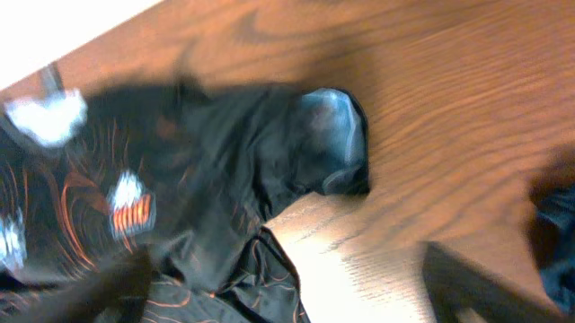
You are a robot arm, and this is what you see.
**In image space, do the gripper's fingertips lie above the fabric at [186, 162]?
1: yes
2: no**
2

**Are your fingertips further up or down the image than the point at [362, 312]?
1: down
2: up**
2

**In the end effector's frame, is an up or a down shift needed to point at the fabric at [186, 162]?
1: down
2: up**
1

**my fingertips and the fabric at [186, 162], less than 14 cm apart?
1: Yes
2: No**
2

